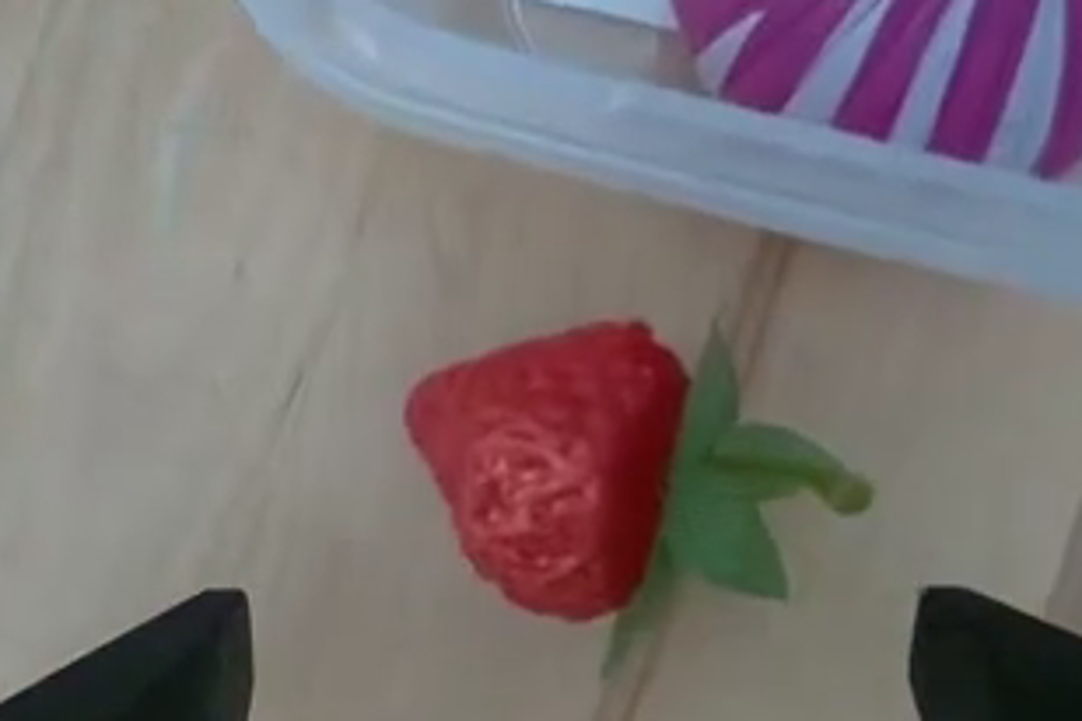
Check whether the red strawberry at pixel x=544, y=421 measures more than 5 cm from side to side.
no
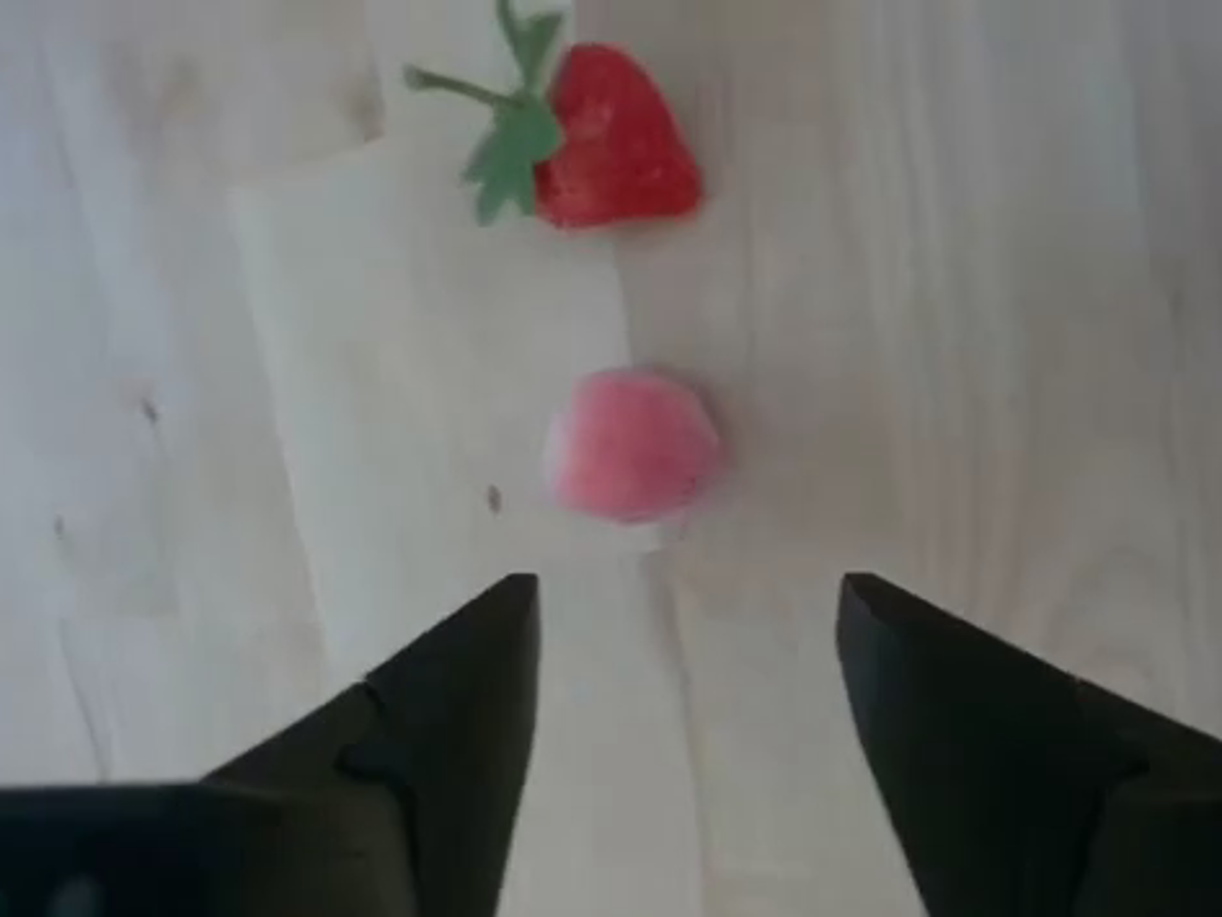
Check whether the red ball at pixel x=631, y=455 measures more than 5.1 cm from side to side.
no
